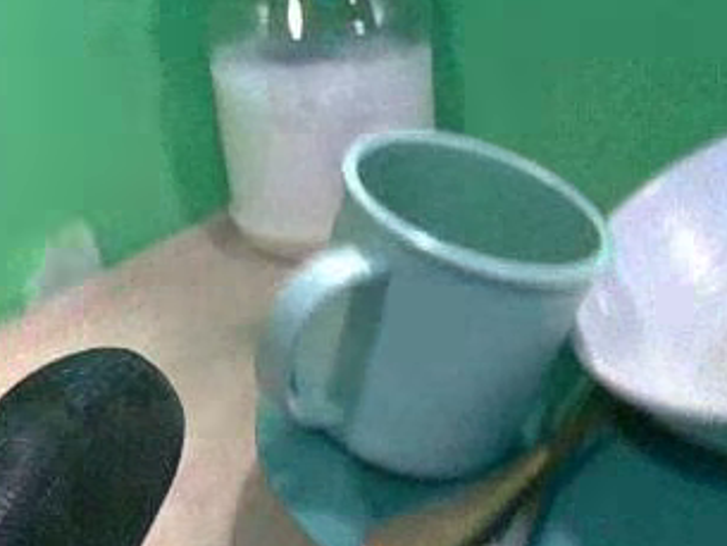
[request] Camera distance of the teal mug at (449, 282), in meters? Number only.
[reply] 0.232
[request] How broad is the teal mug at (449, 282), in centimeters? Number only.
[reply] 6.6
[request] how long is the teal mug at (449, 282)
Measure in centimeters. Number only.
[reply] 10.0
